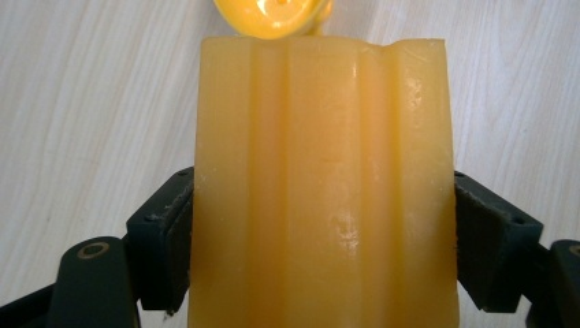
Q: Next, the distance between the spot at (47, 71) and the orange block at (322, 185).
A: 255 mm.
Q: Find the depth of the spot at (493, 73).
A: 188 mm.
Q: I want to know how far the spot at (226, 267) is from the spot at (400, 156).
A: 53 mm.
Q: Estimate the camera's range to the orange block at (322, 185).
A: 75 mm.
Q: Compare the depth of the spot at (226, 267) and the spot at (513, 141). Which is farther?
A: The spot at (513, 141).
